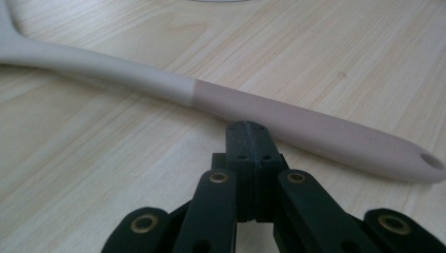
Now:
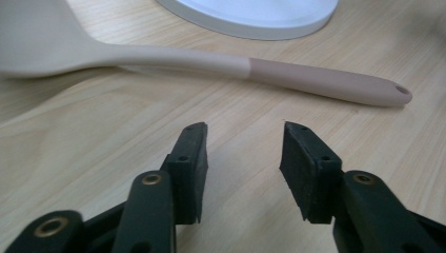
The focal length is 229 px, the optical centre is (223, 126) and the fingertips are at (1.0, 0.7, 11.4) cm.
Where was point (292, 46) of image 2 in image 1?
[267, 6]
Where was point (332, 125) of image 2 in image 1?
[316, 94]
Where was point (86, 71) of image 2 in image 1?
[6, 66]
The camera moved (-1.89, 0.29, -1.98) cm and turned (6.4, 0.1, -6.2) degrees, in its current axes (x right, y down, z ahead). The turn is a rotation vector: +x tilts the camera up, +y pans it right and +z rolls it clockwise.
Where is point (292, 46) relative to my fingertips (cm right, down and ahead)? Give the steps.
Same point in image 1: (267, 6)
Lens distortion: small
Corrected for the turn = (267, 6) rotated by (-6.4, -0.1, 6.2) degrees = (275, 42)
Shift in x = 275 − 292 = -17 px
Pixels from centre = 275 − 223 = 52 px
Depth = (focal length × move right − pixels from centre × move ahead) ÷ shift = (229 × (-1.89) − 52 × (-1.98)) ÷ (-17) = (-432.81 − (-102.96)) ÷ (-17) = -329.85 ÷ (-17) = 19.4 cm
Right of the camera = (x − centre x) × depth ÷ focal length = (292 − 223) × 19.4 ÷ 229 = 5.8 cm
Down from the camera = (y − centre y) × depth ÷ focal length = (46 − 126) × 19.4 ÷ 229 = -6.8 cm
From the fingertips = (right, down, depth) − fingertips = (5.8, -6.8, 19.4) − (1.0, 0.7, 11.4) = (4.8, -7.5, 8.0) cm
Is that point where the fingertips would close? no
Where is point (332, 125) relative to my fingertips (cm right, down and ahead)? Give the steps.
Same point in image 1: (316, 94)
Lens distortion: small
Corrected for the turn = (316, 94) rotated by (-6.4, -0.1, 6.2) degrees = (316, 130)
Shift in x = 316 − 332 = -16 px
Pixels from centre = 316 − 223 = 93 px
Depth = (focal length × move right − pixels from centre × move ahead) ÷ shift = (229 × (-1.89) − 93 × (-1.98)) ÷ (-16) = (-432.81 − (-184.14)) ÷ (-16) = -248.67 ÷ (-16) = 15.5 cm
Right of the camera = (x − centre x) × depth ÷ focal length = (332 − 223) × 15.5 ÷ 229 = 7.4 cm
Down from the camera = (y − centre y) × depth ÷ focal length = (125 − 126) × 15.5 ÷ 229 = -0.1 cm
From the fingertips = (right, down, depth) − fingertips = (7.4, -0.1, 15.5) − (1.0, 0.7, 11.4) = (6.4, -0.8, 4.1) cm
Is that point where the fingertips would close? no
